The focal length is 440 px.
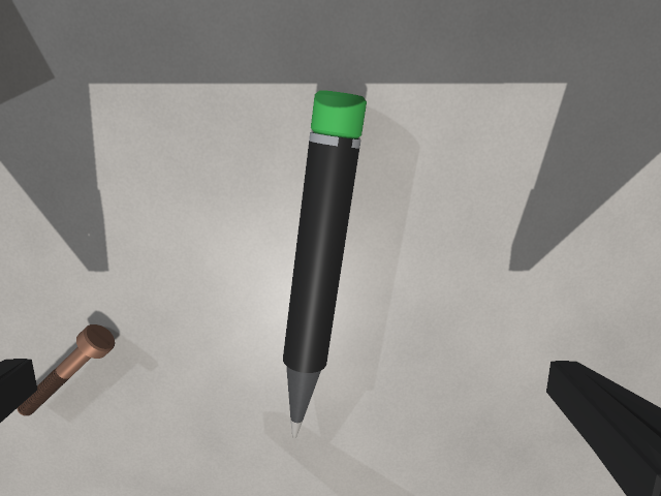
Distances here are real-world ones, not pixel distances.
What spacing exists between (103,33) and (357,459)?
14.1 cm

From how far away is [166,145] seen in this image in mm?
114

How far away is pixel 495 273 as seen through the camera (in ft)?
0.408

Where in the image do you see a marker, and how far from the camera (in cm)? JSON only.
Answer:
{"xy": [320, 242], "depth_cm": 10.9}

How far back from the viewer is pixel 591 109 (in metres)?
0.112

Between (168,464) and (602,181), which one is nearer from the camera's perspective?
(602,181)

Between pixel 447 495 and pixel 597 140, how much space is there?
11.9cm

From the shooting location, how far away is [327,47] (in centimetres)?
10.8

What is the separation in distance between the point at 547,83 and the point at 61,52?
0.120 meters

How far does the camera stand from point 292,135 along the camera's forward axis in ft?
0.373

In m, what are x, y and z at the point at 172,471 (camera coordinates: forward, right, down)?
(0.144, -0.051, 0.073)

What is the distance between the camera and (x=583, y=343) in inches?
5.14

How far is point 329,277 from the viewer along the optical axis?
0.369 ft

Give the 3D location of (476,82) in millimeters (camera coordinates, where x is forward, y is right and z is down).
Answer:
(110, 36, -41)

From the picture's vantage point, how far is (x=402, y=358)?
0.433ft

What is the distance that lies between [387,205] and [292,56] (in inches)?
1.75

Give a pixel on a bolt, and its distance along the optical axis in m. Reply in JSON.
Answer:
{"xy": [88, 347], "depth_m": 0.120}
